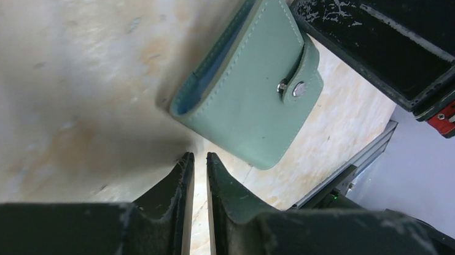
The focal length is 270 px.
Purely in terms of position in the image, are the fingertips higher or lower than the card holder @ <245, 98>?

lower

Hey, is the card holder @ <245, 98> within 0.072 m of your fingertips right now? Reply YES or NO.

YES

